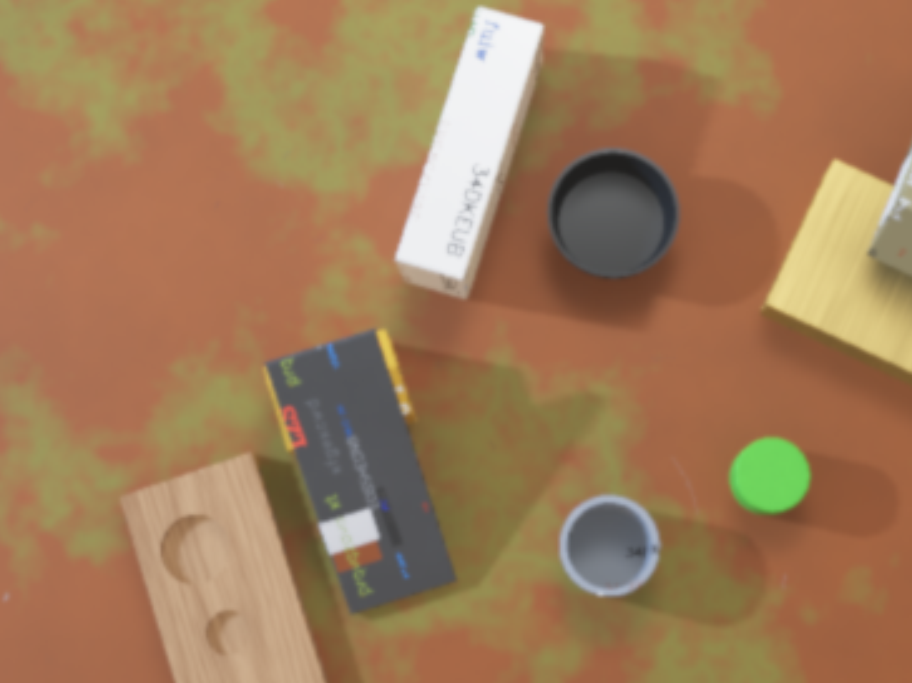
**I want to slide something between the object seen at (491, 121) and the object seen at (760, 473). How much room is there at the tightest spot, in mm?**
130

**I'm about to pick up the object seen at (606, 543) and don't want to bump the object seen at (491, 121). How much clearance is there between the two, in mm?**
99

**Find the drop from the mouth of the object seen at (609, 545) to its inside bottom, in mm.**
22

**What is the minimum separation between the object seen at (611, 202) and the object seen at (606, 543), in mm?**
89

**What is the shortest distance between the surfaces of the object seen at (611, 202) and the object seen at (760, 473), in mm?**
83

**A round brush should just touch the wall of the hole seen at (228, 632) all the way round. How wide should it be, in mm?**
18

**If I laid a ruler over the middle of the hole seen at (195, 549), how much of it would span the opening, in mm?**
28

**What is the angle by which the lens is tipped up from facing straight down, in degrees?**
10

